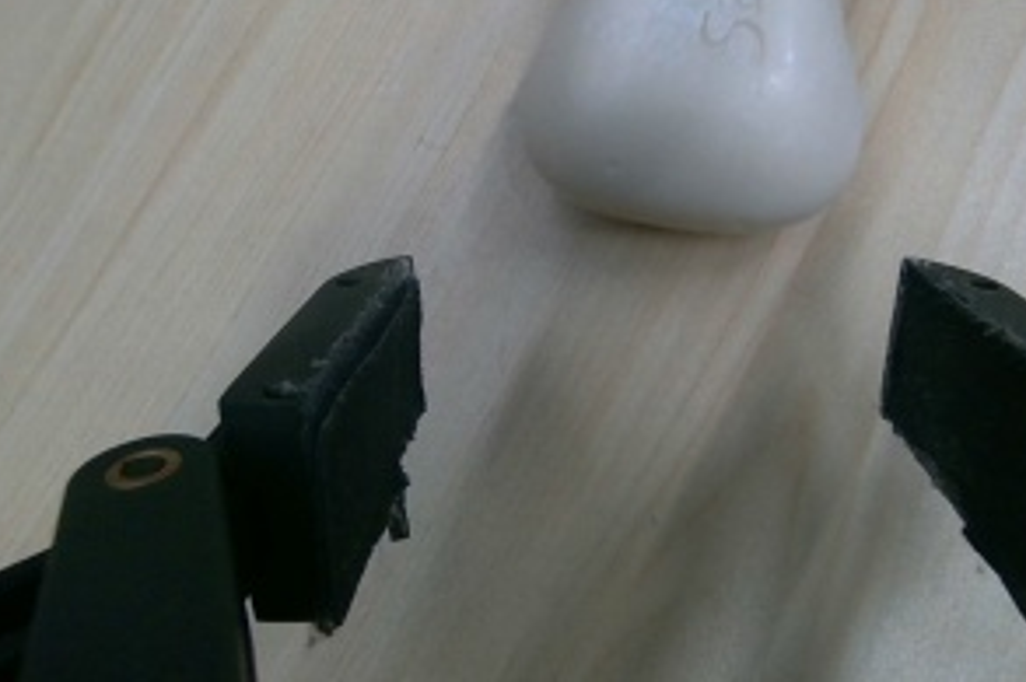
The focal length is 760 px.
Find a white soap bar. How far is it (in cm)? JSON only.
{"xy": [688, 96], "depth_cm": 10.5}
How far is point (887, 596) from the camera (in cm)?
11.8
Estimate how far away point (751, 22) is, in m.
0.106
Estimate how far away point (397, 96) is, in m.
0.144
